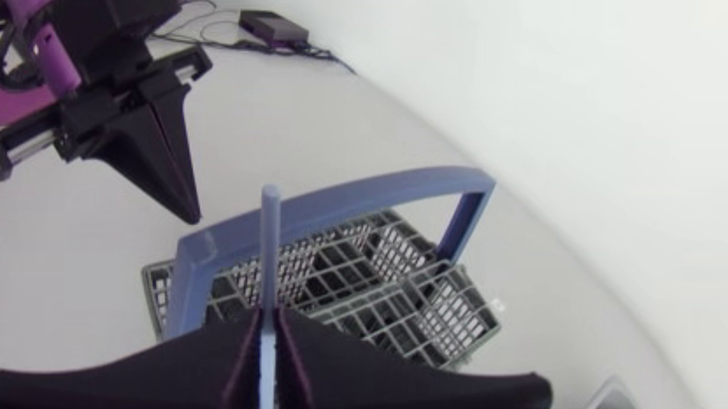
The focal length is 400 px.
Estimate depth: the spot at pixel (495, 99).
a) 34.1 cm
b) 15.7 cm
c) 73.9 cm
c
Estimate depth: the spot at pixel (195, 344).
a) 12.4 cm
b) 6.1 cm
b
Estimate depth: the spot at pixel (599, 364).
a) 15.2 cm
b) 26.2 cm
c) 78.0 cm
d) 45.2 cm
d
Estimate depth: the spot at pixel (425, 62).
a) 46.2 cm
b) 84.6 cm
b
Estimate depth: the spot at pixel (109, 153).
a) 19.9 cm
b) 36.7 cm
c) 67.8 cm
a
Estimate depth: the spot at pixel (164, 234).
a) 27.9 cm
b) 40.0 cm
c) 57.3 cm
b
